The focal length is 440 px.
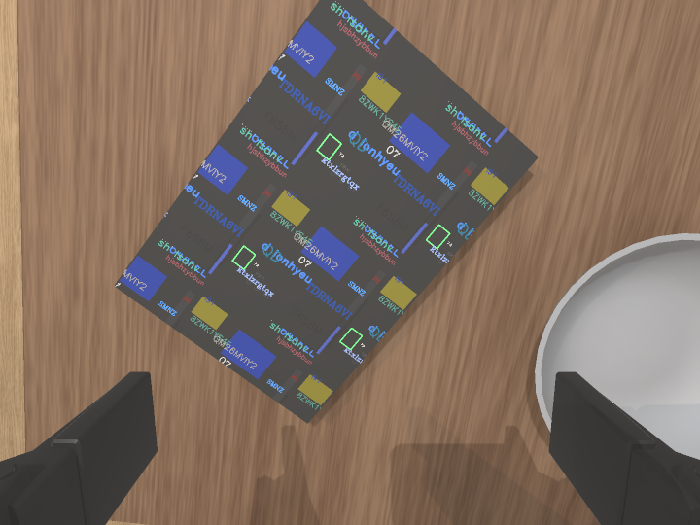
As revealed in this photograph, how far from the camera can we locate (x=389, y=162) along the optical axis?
20.8 centimetres

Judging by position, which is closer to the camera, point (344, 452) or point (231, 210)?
point (231, 210)

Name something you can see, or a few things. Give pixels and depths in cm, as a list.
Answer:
- book (325, 207): 21.2 cm
- bowl (634, 337): 23.9 cm

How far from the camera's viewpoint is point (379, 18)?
7.69 inches

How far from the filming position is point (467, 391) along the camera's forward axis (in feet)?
0.817

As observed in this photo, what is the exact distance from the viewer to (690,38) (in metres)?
0.212

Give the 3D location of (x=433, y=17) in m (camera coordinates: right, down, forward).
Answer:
(0.039, -0.116, 0.209)

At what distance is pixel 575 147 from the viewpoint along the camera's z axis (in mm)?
222

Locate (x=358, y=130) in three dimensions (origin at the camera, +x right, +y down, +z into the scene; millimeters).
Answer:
(4, -61, 205)

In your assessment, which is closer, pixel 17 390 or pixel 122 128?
pixel 122 128

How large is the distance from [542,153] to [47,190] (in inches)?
9.92

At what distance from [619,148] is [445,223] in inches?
3.85

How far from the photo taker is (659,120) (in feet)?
0.721

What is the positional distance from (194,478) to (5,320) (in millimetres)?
1198

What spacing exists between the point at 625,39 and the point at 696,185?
0.271 ft

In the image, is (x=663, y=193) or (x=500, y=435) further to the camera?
(x=500, y=435)

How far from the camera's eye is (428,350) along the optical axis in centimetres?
24.4

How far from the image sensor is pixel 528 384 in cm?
24.9
